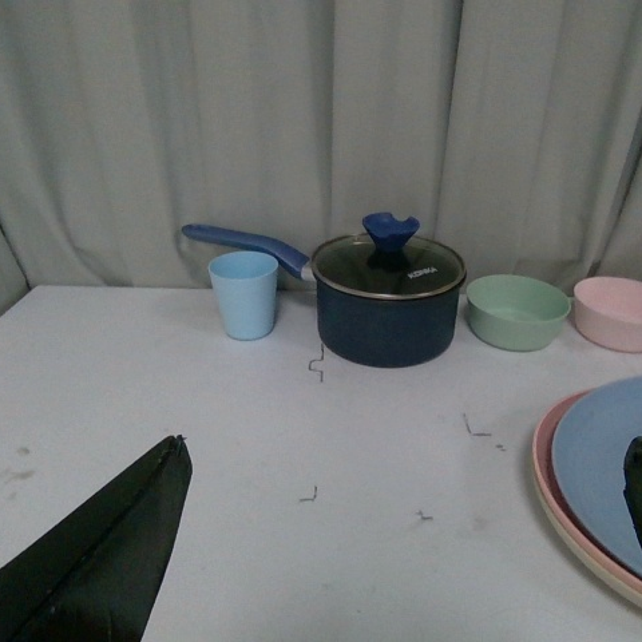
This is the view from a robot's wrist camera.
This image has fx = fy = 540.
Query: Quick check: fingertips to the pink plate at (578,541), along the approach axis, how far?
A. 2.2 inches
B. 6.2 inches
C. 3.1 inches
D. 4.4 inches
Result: B. 6.2 inches
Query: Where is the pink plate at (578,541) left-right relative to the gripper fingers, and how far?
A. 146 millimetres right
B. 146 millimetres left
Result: A. 146 millimetres right
